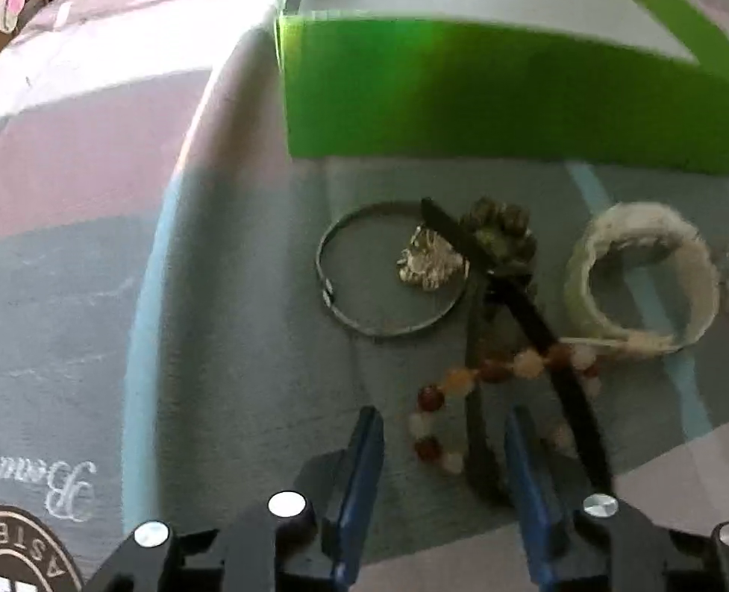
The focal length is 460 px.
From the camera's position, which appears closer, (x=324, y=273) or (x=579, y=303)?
(x=579, y=303)

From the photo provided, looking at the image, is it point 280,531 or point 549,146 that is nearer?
point 280,531

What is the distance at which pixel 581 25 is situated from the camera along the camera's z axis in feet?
1.024

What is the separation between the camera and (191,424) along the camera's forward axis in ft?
0.461

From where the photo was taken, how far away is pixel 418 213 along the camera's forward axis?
192 millimetres

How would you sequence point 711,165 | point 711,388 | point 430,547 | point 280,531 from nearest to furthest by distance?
point 280,531 < point 430,547 < point 711,388 < point 711,165

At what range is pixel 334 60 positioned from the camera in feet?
0.529

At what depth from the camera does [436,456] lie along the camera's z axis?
138mm

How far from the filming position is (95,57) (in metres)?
0.278

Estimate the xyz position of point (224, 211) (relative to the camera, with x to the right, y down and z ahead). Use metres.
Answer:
(-0.060, -0.035, 0.186)

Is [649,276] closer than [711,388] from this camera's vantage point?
No

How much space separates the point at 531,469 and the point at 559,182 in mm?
166

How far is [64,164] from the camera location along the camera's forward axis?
0.213m

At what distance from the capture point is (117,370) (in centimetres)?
15.3

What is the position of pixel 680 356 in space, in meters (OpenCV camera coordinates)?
(0.130, 0.025, 0.157)

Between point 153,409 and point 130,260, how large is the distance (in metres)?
0.077

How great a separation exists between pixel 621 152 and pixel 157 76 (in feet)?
0.937

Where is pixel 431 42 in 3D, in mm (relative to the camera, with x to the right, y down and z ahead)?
(22, -97, 156)

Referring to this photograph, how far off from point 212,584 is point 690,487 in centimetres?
16.1

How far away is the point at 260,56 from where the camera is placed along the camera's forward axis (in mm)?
238

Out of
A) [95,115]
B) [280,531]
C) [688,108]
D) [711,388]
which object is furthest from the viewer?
[95,115]

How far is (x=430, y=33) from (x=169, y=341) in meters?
0.144

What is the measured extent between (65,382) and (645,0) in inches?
18.05
